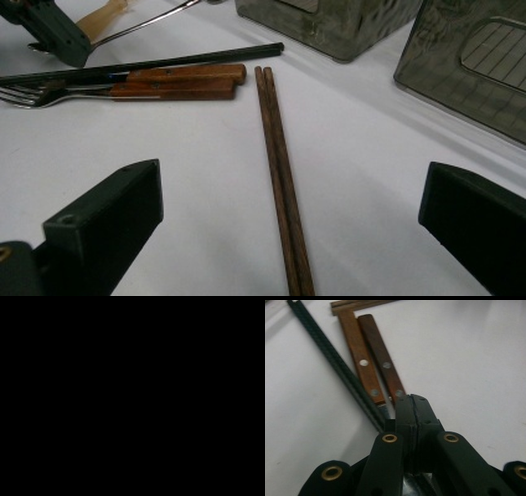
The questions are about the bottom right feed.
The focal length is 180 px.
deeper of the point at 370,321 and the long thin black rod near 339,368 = the point at 370,321
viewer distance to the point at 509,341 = 19.5 cm
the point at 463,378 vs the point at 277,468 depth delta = 5.2 cm
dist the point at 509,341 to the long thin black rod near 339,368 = 18.2 cm
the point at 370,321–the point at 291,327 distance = 7.2 cm
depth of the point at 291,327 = 15.8 cm
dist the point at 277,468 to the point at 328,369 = 7.9 cm
